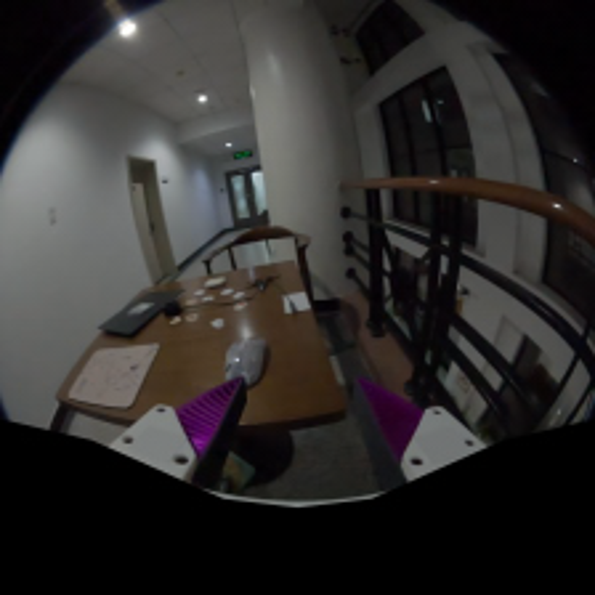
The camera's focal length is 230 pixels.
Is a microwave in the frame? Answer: nope
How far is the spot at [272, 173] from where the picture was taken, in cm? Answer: 167.0
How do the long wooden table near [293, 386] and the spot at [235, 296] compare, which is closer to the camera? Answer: long wooden table near [293, 386]
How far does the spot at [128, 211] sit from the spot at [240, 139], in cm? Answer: 371.9
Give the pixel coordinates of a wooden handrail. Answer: [452, 187]
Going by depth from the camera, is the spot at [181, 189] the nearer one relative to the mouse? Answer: nope
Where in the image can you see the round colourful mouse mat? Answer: round colourful mouse mat not found
